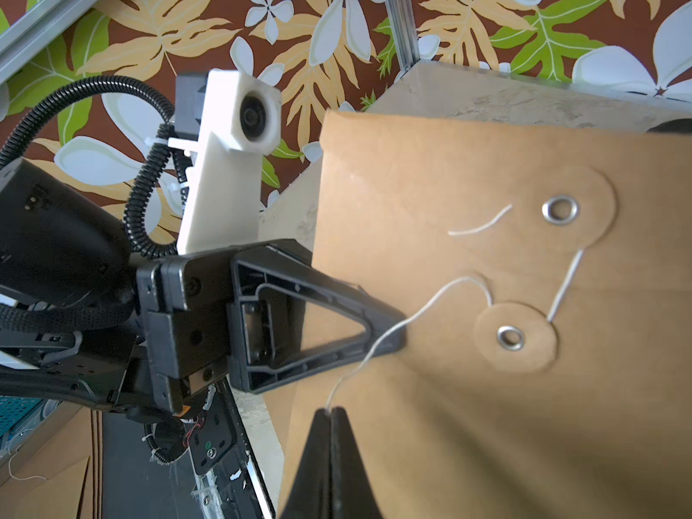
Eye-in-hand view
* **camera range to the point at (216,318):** 13.2 cm.
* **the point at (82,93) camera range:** 17.7 cm.
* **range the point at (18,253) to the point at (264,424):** 37.0 cm.
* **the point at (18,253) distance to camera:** 12.5 cm.
